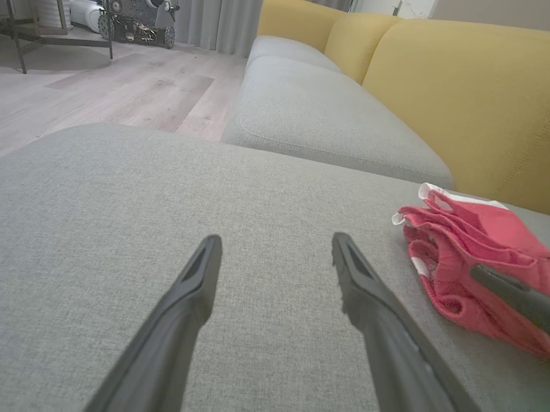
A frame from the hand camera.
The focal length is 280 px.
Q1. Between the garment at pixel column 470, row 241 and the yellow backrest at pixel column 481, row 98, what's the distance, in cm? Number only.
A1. 66.4

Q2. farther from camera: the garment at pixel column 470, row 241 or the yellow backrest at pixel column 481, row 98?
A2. yellow backrest

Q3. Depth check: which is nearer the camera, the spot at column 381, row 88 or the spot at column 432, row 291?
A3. spot at column 432, row 291

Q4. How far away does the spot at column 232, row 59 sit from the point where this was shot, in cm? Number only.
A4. 313.7

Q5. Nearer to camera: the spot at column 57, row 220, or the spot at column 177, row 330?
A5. spot at column 177, row 330

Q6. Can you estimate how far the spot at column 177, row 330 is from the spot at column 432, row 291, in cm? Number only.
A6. 22.6

